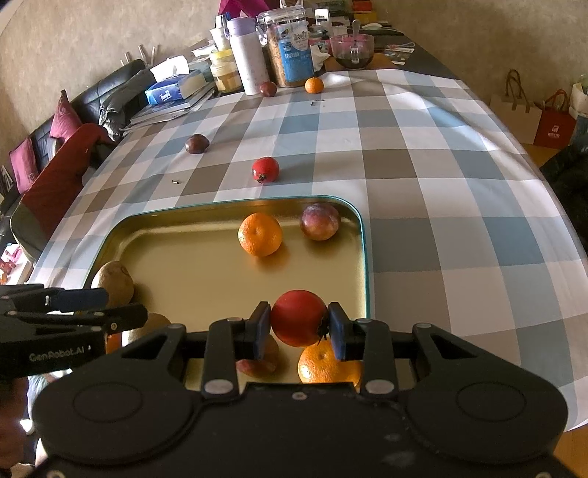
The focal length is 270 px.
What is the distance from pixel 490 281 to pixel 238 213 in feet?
0.861

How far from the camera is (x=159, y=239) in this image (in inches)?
12.07

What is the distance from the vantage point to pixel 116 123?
0.733m

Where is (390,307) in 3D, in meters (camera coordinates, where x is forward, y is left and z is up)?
(0.213, -0.073, -0.055)

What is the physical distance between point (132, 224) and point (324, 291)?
0.851 feet

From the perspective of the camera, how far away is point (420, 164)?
0.316 m

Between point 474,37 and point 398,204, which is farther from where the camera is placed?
point 474,37

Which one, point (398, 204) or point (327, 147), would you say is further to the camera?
point (327, 147)

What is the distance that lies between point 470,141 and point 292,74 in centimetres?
39.1

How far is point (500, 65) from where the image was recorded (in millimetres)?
1136

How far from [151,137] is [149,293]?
0.453 m

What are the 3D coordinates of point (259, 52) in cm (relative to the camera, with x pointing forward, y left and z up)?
(49.2, 9.2, 41.3)

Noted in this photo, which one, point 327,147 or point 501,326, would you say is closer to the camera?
point 501,326

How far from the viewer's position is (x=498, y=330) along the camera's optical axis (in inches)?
7.00

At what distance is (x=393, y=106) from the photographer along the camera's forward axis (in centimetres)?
42.5

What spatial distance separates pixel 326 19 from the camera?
67.2 centimetres

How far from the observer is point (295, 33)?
1.456ft
